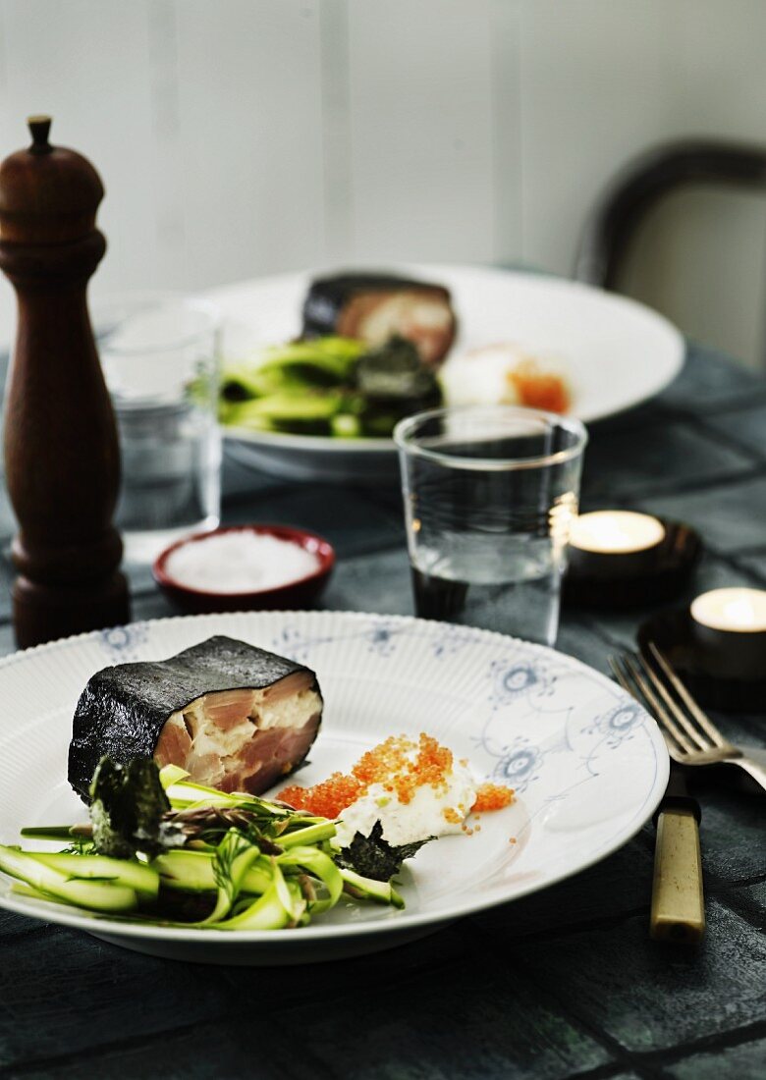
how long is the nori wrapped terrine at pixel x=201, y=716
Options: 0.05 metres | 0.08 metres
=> 0.08 metres
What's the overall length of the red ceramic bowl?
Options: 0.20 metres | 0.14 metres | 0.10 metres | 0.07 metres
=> 0.07 metres
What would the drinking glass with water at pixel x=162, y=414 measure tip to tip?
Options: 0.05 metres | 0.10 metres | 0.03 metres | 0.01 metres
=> 0.10 metres
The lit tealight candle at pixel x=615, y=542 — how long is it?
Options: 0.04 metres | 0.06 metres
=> 0.04 metres
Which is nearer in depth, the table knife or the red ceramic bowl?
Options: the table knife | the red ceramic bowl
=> the table knife
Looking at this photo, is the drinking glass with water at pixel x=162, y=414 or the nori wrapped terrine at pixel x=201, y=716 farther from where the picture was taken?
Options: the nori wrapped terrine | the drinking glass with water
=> the drinking glass with water
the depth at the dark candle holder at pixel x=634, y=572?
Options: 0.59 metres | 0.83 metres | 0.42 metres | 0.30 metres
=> 0.83 metres
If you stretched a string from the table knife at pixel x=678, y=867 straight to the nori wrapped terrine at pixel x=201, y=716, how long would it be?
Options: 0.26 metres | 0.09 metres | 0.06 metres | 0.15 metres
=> 0.15 metres
